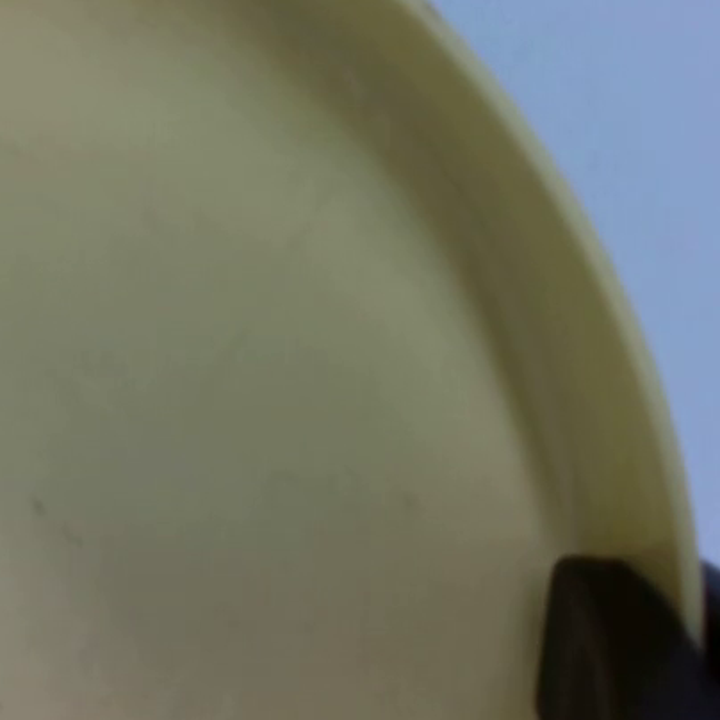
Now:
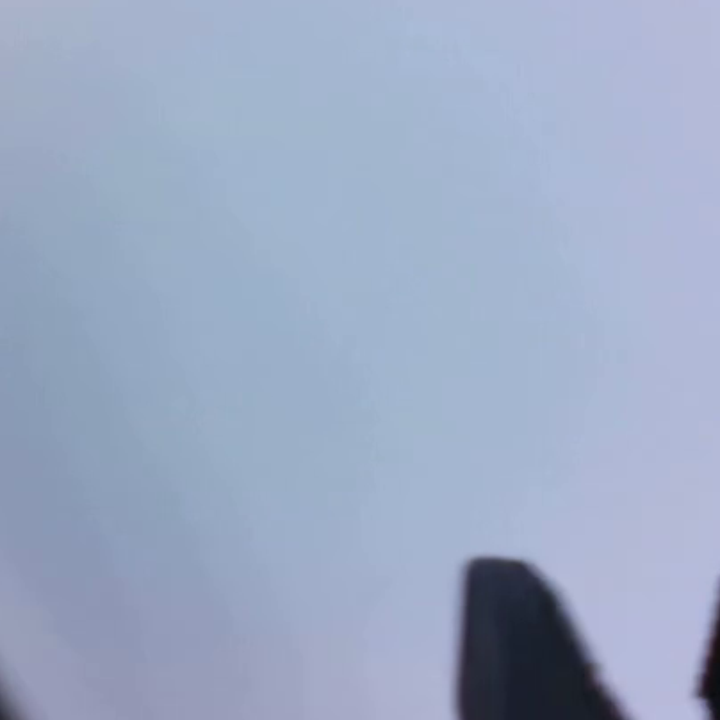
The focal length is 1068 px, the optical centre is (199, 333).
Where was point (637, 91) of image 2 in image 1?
out of view
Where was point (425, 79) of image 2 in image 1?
out of view
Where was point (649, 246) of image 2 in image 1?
out of view
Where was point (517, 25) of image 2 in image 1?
out of view
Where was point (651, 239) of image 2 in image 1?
out of view
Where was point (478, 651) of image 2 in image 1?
on the gripper
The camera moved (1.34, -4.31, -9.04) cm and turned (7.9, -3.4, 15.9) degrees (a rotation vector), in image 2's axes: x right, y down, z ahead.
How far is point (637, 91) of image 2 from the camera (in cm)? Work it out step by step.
Match in image 1: out of view, so can't triangulate
Depth by eye ≈ 33.7 cm
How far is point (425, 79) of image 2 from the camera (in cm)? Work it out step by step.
Match in image 1: out of view, so can't triangulate
Depth by eye ≈ 37.2 cm
